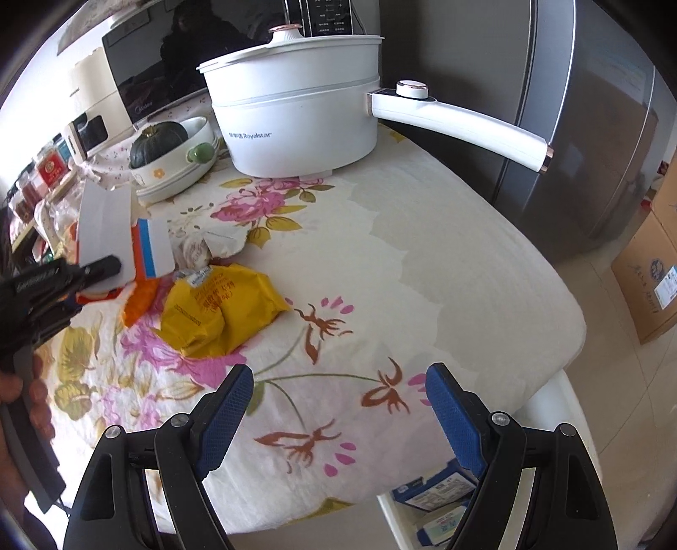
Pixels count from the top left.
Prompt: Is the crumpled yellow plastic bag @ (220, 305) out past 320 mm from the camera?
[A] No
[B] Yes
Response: A

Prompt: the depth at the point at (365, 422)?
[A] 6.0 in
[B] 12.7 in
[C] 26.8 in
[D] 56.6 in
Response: A

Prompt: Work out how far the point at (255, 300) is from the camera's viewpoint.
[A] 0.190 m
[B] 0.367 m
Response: A

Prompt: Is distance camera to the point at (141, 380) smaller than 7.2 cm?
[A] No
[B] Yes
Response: A

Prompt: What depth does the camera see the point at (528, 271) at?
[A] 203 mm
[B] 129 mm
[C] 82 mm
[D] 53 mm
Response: A

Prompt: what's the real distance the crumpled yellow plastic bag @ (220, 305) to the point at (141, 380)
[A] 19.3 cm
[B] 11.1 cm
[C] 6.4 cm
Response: B

